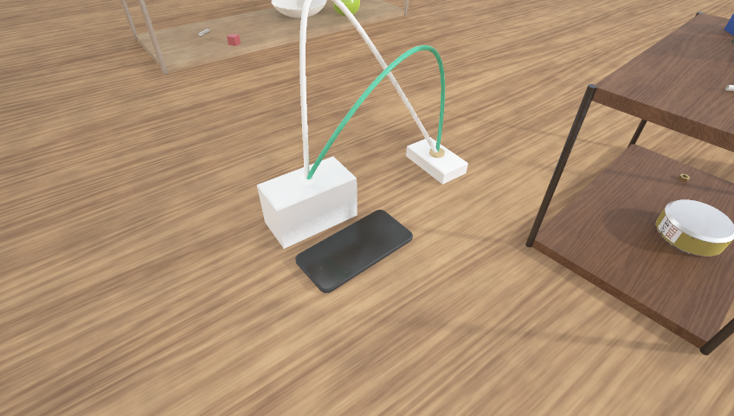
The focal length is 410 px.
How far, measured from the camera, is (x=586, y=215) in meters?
0.617

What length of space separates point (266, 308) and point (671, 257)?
0.543 metres

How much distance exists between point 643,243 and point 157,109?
3.021 ft

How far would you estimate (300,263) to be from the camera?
0.553 m

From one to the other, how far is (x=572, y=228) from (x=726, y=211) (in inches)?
10.00

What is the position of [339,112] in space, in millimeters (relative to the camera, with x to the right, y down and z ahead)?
(-58, -203, 870)

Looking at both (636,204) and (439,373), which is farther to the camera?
(636,204)

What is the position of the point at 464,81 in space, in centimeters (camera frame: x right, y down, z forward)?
(23.3, -30.2, 98.3)

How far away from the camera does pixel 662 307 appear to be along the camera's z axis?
0.497m

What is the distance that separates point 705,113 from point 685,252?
0.260 m

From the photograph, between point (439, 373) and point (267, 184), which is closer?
point (439, 373)

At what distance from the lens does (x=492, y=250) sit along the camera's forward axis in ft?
1.912

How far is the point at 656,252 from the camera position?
1.847 ft

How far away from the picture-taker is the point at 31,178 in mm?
696

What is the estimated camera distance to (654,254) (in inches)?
22.07

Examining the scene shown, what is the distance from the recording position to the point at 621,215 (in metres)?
0.618

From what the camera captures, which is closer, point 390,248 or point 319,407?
point 319,407

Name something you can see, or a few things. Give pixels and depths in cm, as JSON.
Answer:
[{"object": "can", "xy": [695, 228], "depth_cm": 54.9}, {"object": "phone", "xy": [352, 250], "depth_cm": 56.9}]
